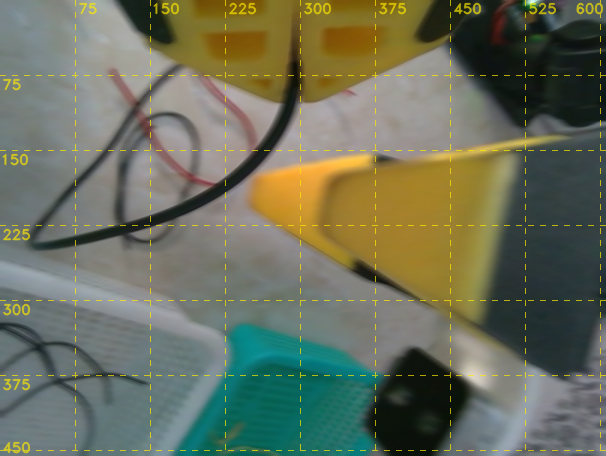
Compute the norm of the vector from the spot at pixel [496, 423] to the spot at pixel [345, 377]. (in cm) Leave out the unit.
30.4

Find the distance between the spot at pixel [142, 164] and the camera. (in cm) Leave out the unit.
34.0

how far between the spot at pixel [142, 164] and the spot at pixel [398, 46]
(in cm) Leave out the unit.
32.0

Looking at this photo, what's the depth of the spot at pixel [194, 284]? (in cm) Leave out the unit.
41.3

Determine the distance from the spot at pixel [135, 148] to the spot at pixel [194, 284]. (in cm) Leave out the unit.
16.0

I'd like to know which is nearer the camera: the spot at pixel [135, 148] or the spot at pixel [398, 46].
spot at pixel [398, 46]

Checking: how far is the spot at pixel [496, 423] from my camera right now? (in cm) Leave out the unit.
13.3

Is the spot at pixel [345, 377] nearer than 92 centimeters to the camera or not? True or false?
true

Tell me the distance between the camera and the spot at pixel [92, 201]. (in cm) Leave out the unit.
33.6

